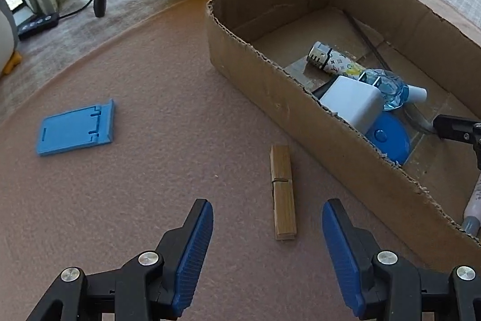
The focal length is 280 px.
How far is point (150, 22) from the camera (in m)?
0.252
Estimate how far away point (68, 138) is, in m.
0.174
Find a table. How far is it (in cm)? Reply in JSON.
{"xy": [94, 195], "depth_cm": 15.8}
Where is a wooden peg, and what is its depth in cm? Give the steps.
Position in the image: (283, 193)
Opposite edges: (278, 144), (286, 240)
Size in the image = sqrt((286 - 278)^2 + (240 - 144)^2) = 96 px
Physical size: about 6.0 cm
Distance = focal length * physical size / size in the image = 280 * 6.0 / 96 = 17.5 cm
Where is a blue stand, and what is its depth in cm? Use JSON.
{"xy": [75, 128], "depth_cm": 17.9}
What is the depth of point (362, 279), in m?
0.069
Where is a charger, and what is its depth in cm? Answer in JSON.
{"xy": [352, 106], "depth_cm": 16.0}
